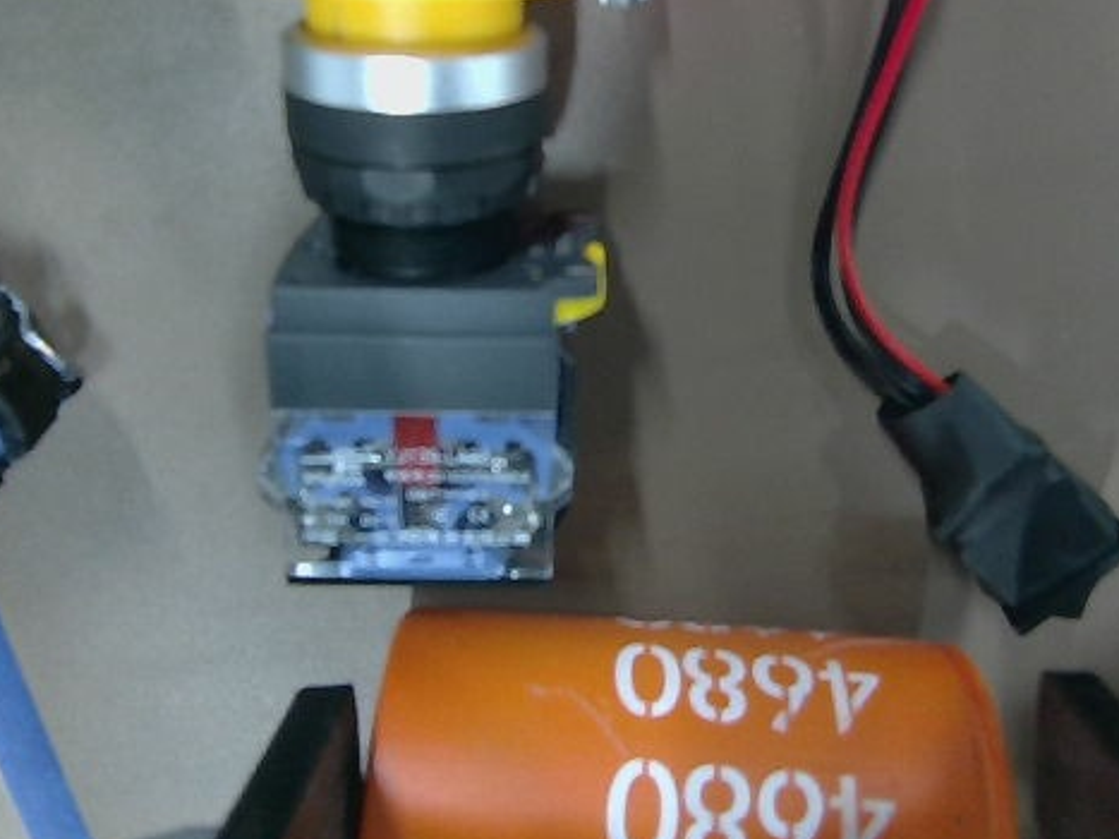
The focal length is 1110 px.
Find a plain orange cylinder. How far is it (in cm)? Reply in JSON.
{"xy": [545, 744], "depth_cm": 12.9}
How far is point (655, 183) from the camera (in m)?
0.149
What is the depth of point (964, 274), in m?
0.155
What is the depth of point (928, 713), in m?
0.133
